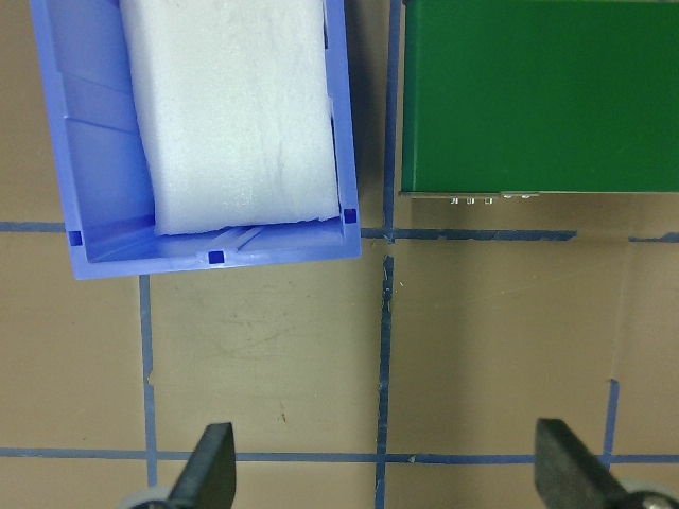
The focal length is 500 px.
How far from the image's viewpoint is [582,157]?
40.2 centimetres

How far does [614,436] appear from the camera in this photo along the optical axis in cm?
52.9

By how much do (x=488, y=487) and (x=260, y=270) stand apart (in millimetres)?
338

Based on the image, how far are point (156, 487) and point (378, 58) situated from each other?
19.47 inches

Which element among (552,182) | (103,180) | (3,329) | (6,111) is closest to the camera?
(103,180)

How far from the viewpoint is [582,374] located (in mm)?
515

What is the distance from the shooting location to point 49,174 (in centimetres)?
47.1

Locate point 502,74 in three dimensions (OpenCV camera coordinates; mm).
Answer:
(121, -142, 390)

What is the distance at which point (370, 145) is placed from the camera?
0.47m

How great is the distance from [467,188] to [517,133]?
5.9 cm

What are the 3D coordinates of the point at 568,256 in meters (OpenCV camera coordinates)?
(0.218, 0.001, 0.492)

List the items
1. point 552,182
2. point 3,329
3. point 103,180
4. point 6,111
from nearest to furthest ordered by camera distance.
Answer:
point 103,180 < point 552,182 < point 6,111 < point 3,329

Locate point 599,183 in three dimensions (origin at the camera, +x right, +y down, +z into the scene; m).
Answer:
(0.207, -0.059, 0.407)

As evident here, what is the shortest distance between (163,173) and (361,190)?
179 millimetres

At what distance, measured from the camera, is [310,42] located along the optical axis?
0.41 meters

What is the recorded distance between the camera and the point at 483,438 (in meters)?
0.52

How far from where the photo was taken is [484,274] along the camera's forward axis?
19.45 inches

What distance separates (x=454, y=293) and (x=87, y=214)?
13.11 inches

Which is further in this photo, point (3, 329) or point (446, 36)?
point (3, 329)

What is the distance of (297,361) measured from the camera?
50.7 cm

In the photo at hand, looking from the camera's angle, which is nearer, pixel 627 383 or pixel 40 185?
pixel 40 185

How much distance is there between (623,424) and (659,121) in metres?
0.32

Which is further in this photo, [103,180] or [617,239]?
[617,239]
